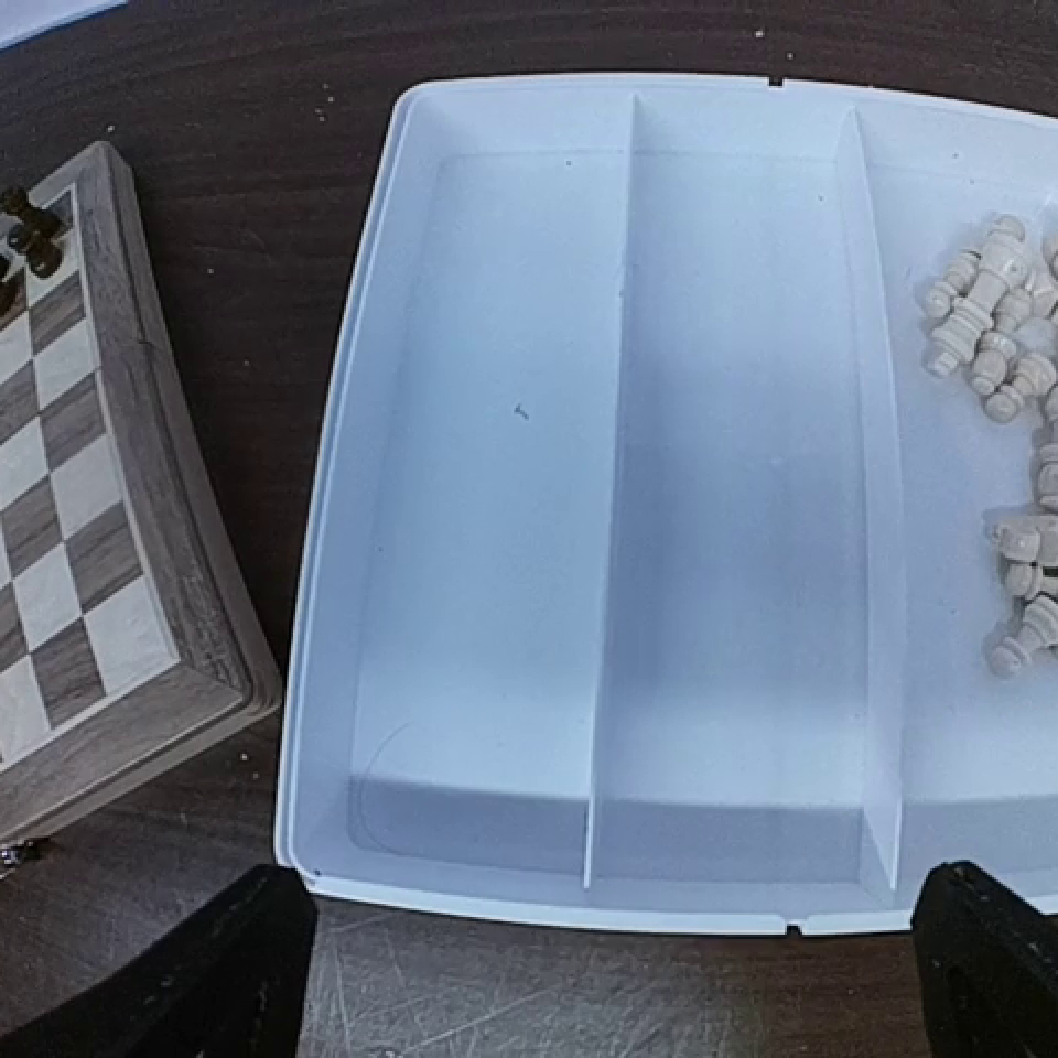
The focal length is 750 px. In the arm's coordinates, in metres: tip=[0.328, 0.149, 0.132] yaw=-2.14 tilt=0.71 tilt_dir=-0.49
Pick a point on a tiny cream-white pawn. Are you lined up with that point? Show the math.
Tiny cream-white pawn: at (1048, 627)
Spot straight below the gripper: (642, 827)
Offset right in the picture ~ 0.129 m
Offset up in the picture ~ 0.051 m
Picture right, in the arm's axes = (cos(yaw), sin(yaw)) = (cos(-2.14), sin(-2.14)) = (-0.539, -0.842)
Picture up, in the arm's axes = (-sin(yaw), cos(yaw)) = (0.842, -0.539)
Move = offset right * picture right + offset up * picture up = 0.129 * (-0.539, -0.842) + 0.051 * (0.842, -0.539) = (-0.027, -0.136) m
New position = tip + move = (0.328, 0.149) + (-0.027, -0.136) = (0.301, 0.013) m
Distance to move = sqrt((-0.027)**2 + (-0.136)**2) = 0.139 m
Lined up (within 0.02 m)? 0.139 >= 0.02, so no
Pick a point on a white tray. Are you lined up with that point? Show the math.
White tray: at (651, 605)
Spot straight below the gripper: (642, 827)
Offset right in the picture ~ 0.004 m
Offset up in the picture ~ 0.066 m
Picture right, in the arm's axes = (cos(yaw), sin(yaw)) = (cos(-2.14), sin(-2.14)) = (-0.539, -0.842)
Picture up, in the arm's axes = (-sin(yaw), cos(yaw)) = (0.842, -0.539)
Move = offset right * picture right + offset up * picture up = 0.004 * (-0.539, -0.842) + 0.066 * (0.842, -0.539) = (0.053, -0.039) m
New position = tip + move = (0.328, 0.149) + (0.053, -0.039) = (0.381, 0.110) m
Distance to move = sqrt(0.053**2 + (-0.039)**2) = 0.066 m
Lined up (within 0.02 m)? 0.066 >= 0.02, so no
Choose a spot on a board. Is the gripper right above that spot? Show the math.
Board: at (73, 640)
Spot straight below the gripper: (642, 827)
Offset right in the picture ~ -0.190 m
Offset up in the picture ~ 0.050 m
Picture right, in the arm's axes = (cos(yaw), sin(yaw)) = (cos(-2.14), sin(-2.14)) = (-0.539, -0.842)
Picture up, in the arm's axes = (-sin(yaw), cos(yaw)) = (0.842, -0.539)
Move = offset right * picture right + offset up * picture up = -0.190 * (-0.539, -0.842) + 0.050 * (0.842, -0.539) = (0.145, 0.133) m
New position = tip + move = (0.328, 0.149) + (0.145, 0.133) = (0.473, 0.282) m
Distance to move = sqrt(0.145**2 + 0.133**2) = 0.197 m
Lined up (within 0.02 m)? 0.197 >= 0.02, so no
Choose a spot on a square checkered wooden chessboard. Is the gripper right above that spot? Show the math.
Square checkered wooden chessboard: at (25, 618)
Spot straight below the gripper: (642, 827)
Offset right in the picture ~ -0.218 m
Offset up in the picture ~ 0.057 m
Picture right, in the arm's axes = (cos(yaw), sin(yaw)) = (cos(-2.14), sin(-2.14)) = (-0.539, -0.842)
Picture up, in the arm's axes = (-sin(yaw), cos(yaw)) = (0.842, -0.539)
Move = offset right * picture right + offset up * picture up = -0.218 * (-0.539, -0.842) + 0.057 * (0.842, -0.539) = (0.165, 0.153) m
New position = tip + move = (0.328, 0.149) + (0.165, 0.153) = (0.493, 0.302) m
Distance to move = sqrt(0.165**2 + 0.153**2) = 0.225 m
Lined up (within 0.02 m)? 0.225 >= 0.02, so no
